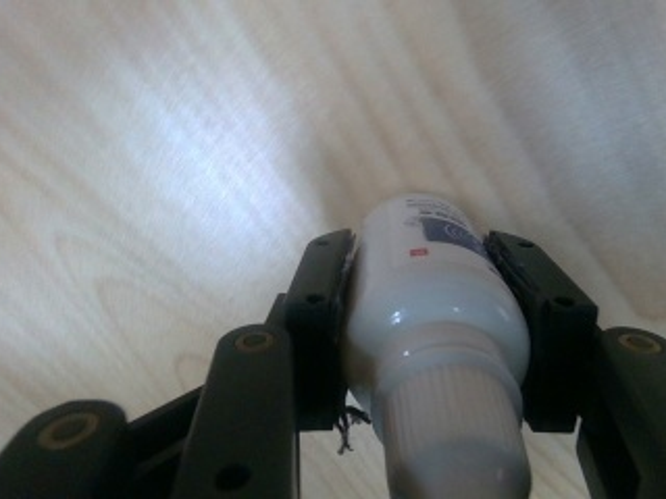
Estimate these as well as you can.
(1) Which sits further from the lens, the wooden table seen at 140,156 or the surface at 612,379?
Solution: wooden table seen at 140,156
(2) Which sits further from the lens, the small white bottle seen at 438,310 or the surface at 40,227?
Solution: surface at 40,227
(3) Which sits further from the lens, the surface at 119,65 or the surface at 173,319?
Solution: surface at 173,319
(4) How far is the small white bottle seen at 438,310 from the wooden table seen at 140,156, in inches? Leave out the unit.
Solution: 3.3
